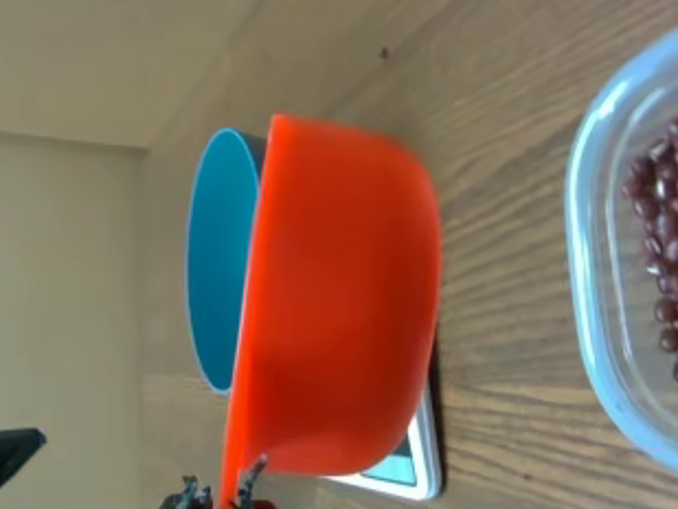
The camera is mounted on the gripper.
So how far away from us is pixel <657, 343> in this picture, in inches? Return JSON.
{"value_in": 8.6}
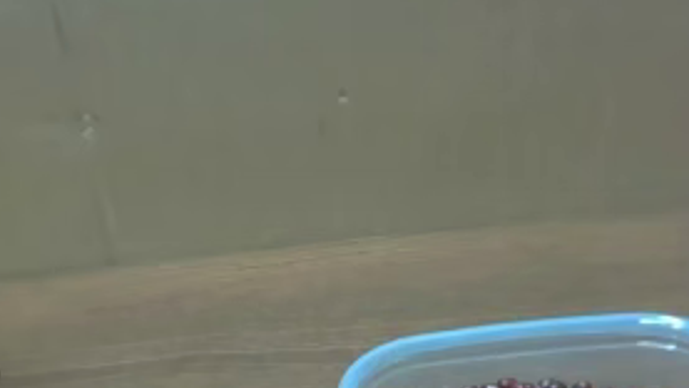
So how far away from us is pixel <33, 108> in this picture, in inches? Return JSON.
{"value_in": 23.1}
